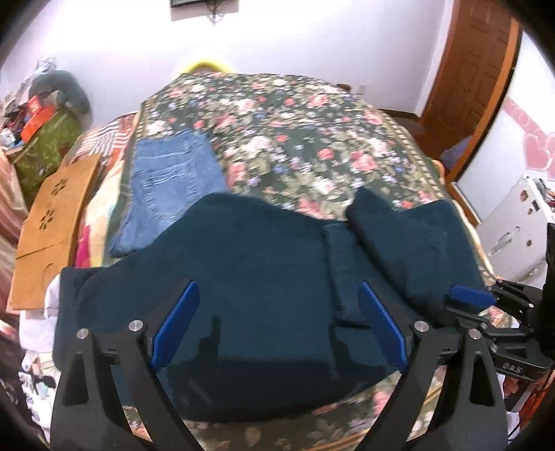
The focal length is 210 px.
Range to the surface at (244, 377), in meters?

about 0.142 m

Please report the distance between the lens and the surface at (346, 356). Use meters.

about 0.154 m

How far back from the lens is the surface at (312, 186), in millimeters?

about 334 mm

